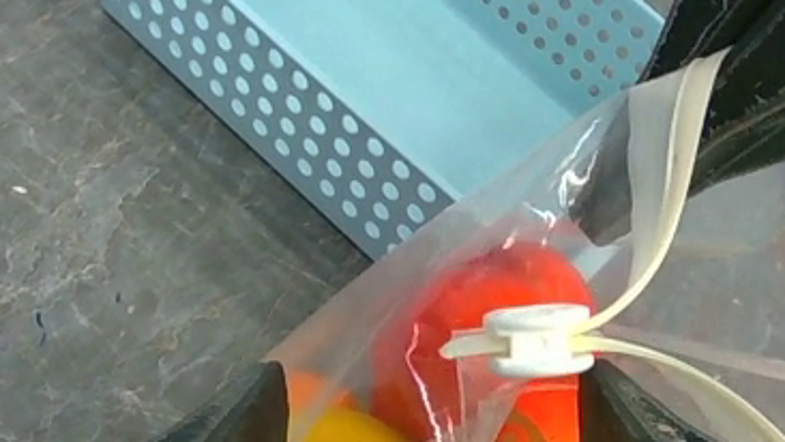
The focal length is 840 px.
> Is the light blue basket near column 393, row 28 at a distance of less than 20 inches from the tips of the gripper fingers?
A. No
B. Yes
B
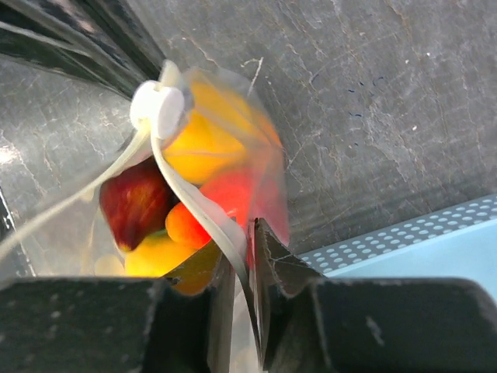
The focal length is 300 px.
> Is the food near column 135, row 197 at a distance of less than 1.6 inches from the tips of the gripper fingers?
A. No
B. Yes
A
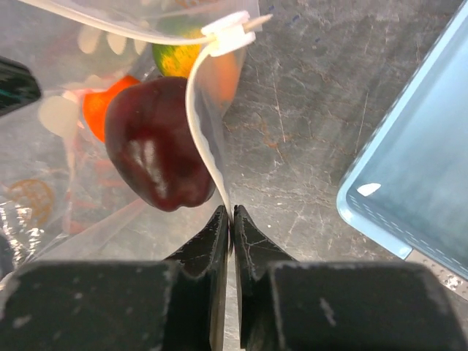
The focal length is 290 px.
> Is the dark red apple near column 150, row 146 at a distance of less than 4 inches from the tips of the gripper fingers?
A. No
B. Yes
B
